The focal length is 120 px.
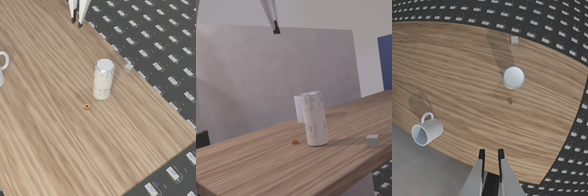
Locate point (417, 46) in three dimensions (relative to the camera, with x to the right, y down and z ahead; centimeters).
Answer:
(-32.4, -22.9, 44.0)

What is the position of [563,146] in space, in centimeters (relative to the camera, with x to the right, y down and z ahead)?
(89.4, 59.5, 121.2)

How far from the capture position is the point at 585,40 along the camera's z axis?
107.2 centimetres

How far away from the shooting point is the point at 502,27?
3.980 feet

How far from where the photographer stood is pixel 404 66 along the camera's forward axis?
456 millimetres

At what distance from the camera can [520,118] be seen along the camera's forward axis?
40.3cm

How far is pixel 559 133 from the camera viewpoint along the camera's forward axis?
38.7 cm

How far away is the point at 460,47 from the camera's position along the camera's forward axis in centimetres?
41.3

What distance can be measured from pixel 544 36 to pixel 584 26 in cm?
67.9

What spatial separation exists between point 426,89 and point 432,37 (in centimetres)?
22.3

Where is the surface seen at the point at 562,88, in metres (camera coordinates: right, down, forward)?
(0.256, -0.034, 0.375)

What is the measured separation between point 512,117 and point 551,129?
15.4 cm

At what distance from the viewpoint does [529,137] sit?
40.3cm

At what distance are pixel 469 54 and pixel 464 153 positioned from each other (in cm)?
38.1

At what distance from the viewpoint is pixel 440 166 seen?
60.0cm

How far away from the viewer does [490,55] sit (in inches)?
15.80
